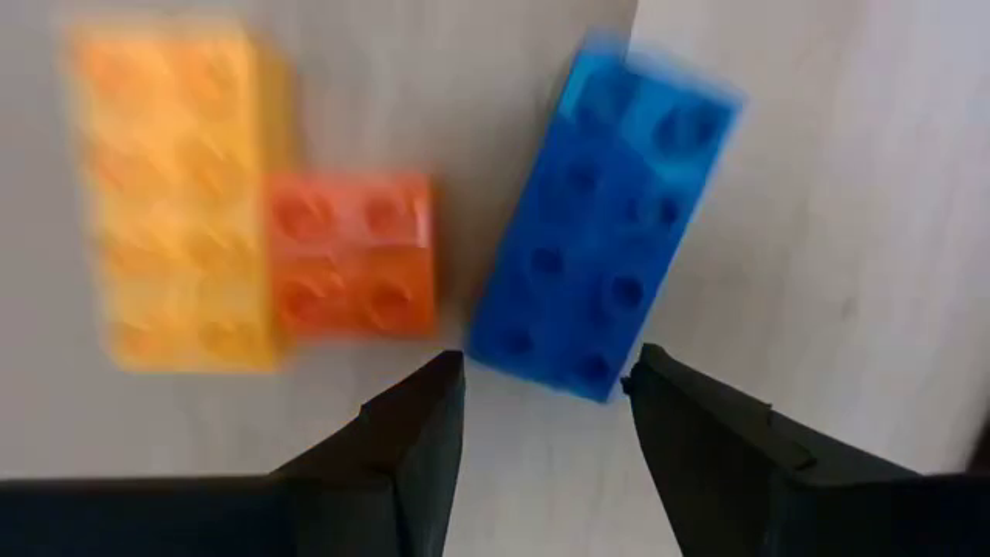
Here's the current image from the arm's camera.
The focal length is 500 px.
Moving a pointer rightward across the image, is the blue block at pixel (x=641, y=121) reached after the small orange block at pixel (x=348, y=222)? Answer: yes
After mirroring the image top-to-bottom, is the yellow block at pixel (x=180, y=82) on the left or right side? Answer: left
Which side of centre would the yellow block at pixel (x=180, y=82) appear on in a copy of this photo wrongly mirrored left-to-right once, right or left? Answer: right
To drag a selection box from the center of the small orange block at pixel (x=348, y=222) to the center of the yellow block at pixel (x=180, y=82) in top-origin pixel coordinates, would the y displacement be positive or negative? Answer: negative
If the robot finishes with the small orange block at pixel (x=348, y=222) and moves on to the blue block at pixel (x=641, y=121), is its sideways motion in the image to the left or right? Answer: right
